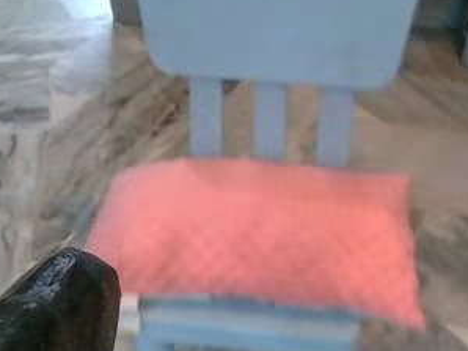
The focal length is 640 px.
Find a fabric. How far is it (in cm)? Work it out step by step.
Location: (234, 227)
Edge pixels: (98, 215), (413, 251)
Size in the image = sqrt((413 - 98)^2 + (251 - 215)^2) = 317 px
Real size ≈ 41.3 cm
Distance from the camera = focal length * real size / size in the image = 640 * 41.3 / 317 = 83.4 cm
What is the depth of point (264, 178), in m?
0.868
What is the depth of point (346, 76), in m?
0.859
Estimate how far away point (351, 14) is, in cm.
81.4
